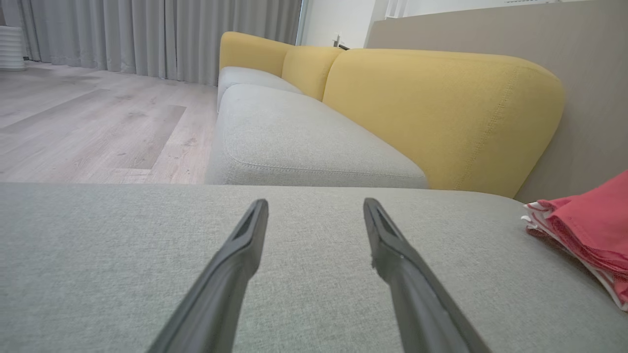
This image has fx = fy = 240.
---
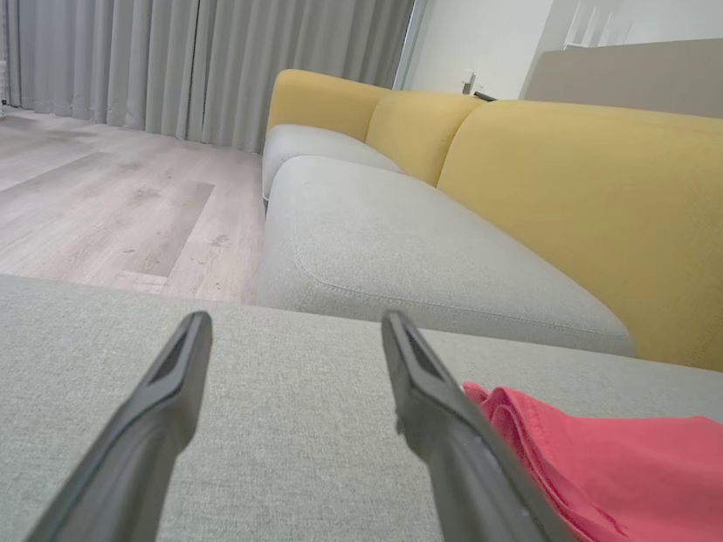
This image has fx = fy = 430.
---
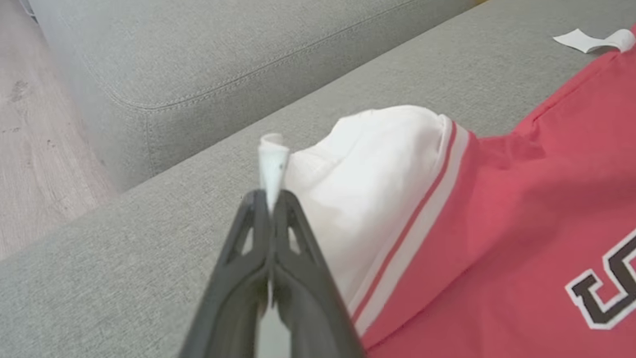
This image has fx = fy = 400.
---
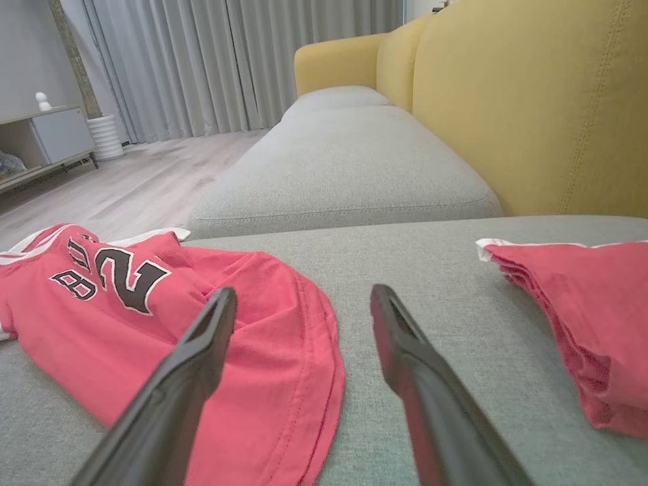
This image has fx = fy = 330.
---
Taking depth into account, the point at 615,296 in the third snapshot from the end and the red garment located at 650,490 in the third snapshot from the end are 0.70 m apart.
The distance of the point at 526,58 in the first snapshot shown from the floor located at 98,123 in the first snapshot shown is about 1.97 m.
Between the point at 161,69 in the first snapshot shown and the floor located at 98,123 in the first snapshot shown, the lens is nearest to the floor located at 98,123 in the first snapshot shown.
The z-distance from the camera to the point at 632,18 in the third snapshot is 0.37 m.
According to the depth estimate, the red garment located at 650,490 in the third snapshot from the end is 0.21 m from the camera.
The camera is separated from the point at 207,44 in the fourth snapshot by 3.17 m.
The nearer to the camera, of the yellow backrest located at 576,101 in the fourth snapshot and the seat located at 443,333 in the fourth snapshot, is the seat.
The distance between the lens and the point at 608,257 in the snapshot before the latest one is 0.19 m.
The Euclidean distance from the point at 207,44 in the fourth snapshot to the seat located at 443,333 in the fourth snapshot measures 3.71 m.
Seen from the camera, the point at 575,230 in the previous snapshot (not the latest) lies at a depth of 0.20 m.
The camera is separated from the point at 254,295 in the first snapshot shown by 0.16 m.
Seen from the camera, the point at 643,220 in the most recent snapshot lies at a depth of 0.39 m.
